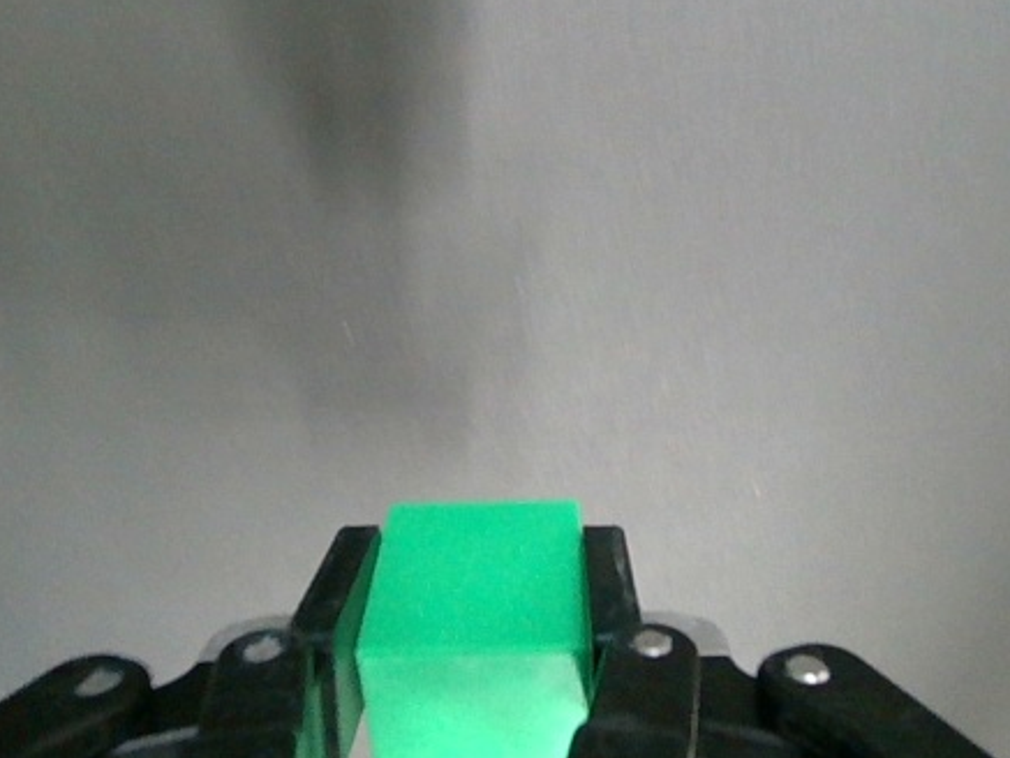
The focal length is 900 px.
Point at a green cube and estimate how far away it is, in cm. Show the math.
Pixel: (472, 648)
Endpoints: (359, 657), (590, 651)
Apparent size = sqrt((590 - 359)^2 + (657 - 651)^2) = 231 px
True size: about 3.3 cm
Depth = focal length * true size / apparent size = 900 * 3.3 / 231 = 12.9 cm
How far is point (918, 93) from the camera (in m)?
0.210
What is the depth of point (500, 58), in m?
0.198
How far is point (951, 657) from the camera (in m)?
0.321
